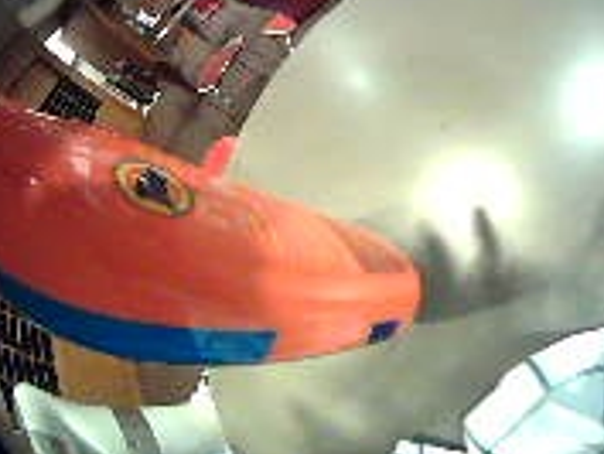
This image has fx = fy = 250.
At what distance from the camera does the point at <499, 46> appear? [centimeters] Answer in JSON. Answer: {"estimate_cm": 14.5}
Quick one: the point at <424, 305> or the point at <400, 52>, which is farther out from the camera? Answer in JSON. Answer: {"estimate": "point at <400, 52>"}
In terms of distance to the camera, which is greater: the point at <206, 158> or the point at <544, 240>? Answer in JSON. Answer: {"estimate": "point at <206, 158>"}
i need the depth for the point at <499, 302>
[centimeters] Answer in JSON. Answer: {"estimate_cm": 12.1}
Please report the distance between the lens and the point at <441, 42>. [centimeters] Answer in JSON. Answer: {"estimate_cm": 18.5}
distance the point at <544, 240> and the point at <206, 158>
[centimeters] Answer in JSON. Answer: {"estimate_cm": 119.1}
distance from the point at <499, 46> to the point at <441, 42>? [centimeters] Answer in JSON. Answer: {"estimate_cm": 6.0}
